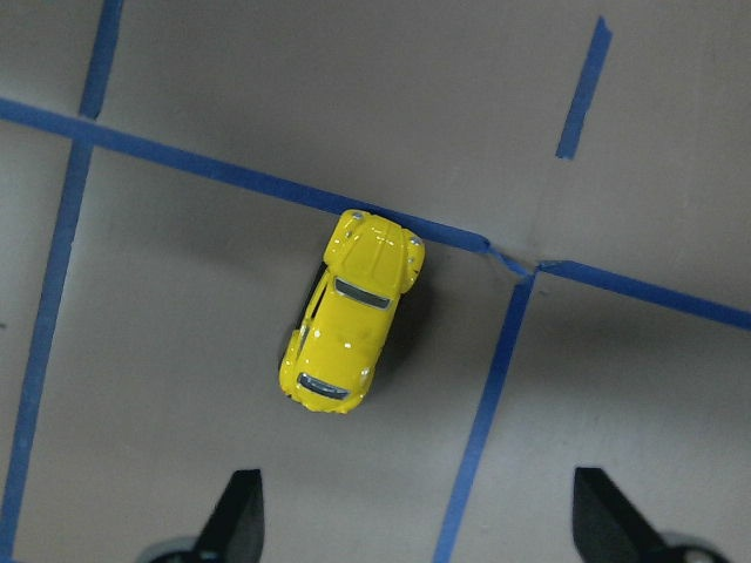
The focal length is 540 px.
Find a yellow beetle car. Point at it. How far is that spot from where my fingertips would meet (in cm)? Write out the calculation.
Where the fingertips would meet: at (420, 478), depth ≈ 16.0 cm
Yellow beetle car: at (373, 257), depth ≈ 26.3 cm
Forward = object depth - fingertip depth = 26.3 - 16.0 = 10.3 cm
Right of the fingertips ≈ -1.5 cm
Down from the fingertips ≈ -7.0 cm
Distance = √(forward² + right² + down²) = √(10.3² + (-1.5)² + (-7.0)²) = 12.5 cm
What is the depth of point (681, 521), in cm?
32.9
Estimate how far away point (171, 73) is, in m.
0.270
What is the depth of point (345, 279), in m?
0.261
